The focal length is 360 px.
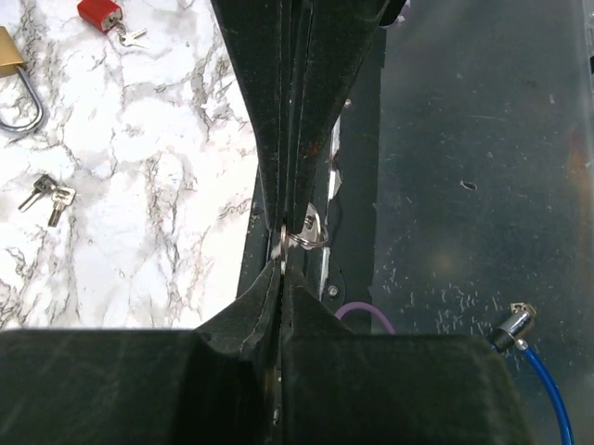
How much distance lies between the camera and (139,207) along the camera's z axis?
14.75 inches

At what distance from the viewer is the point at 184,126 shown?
16.02 inches

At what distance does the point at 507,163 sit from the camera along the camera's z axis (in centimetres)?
51.6

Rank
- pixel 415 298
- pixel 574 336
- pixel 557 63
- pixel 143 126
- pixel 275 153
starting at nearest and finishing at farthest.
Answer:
pixel 275 153
pixel 143 126
pixel 415 298
pixel 574 336
pixel 557 63

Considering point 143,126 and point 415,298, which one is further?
point 415,298

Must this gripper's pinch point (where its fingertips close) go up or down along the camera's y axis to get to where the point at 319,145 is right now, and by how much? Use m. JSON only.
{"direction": "up", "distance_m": 0.042}

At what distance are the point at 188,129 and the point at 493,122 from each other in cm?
42.7

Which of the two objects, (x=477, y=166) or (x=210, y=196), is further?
(x=477, y=166)

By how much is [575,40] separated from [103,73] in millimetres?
742

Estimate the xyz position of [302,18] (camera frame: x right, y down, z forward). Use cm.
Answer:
(0.1, -4.8, 8.2)

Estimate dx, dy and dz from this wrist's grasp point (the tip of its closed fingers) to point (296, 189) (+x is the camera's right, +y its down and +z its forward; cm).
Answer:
(0.5, -3.1, -3.4)

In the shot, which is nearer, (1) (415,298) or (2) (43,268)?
(2) (43,268)

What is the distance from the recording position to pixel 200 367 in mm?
40

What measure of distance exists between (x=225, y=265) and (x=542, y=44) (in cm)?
62.8

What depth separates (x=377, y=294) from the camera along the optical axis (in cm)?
41.7

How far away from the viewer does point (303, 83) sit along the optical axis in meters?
0.092

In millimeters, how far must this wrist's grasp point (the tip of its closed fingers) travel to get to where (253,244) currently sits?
252

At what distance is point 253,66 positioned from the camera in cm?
8.9

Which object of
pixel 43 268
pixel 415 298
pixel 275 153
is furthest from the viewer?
pixel 415 298

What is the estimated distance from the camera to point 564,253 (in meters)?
0.505

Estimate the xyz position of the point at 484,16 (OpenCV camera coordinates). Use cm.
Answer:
(29.5, -33.8, 57.6)

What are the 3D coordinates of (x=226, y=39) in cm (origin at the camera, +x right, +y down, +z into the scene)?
(-1.7, -4.4, 8.5)

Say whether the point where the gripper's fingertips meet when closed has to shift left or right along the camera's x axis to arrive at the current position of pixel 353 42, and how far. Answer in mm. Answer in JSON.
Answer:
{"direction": "right", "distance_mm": 19}

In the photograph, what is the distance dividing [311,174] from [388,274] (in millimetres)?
338

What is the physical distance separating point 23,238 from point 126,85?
19.2 cm

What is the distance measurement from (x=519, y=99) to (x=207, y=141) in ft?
1.556

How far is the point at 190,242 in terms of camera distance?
14.94 inches
